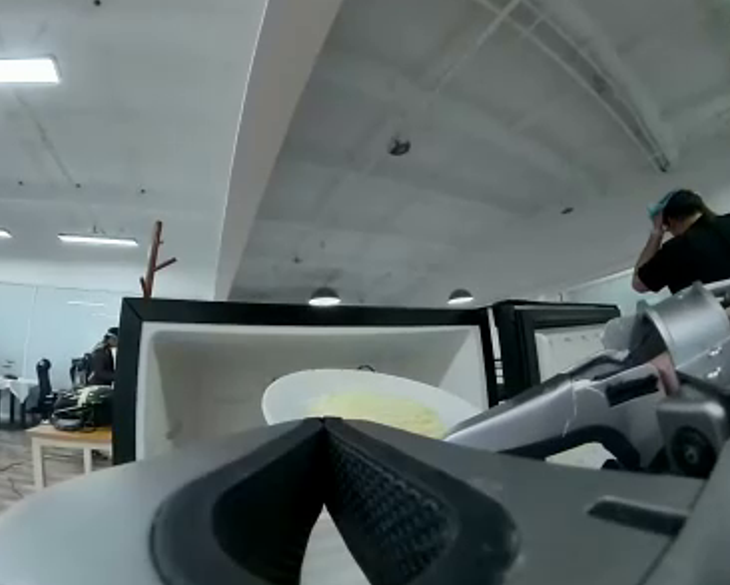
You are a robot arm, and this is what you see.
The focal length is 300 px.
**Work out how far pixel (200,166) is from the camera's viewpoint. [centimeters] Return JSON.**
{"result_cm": 322.0}

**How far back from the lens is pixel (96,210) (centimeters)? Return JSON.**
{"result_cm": 354.6}

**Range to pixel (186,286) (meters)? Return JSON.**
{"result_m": 4.614}

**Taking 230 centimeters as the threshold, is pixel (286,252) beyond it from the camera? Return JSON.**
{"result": true}

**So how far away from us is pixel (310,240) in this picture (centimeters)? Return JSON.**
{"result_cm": 513.0}

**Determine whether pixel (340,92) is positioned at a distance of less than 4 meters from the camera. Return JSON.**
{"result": true}

